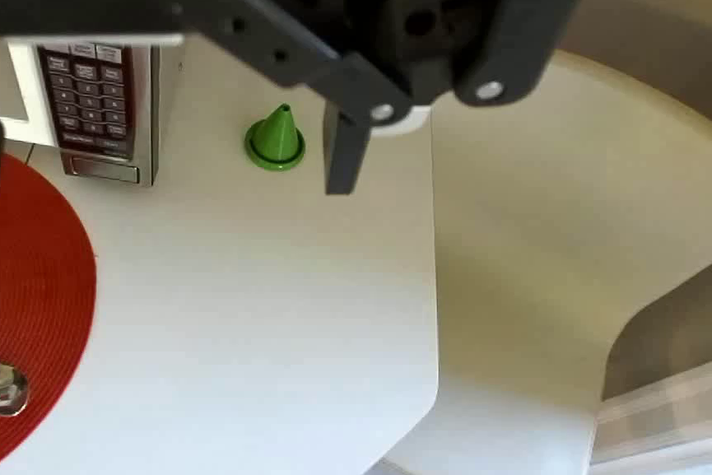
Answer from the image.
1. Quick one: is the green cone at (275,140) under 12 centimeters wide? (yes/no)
Yes
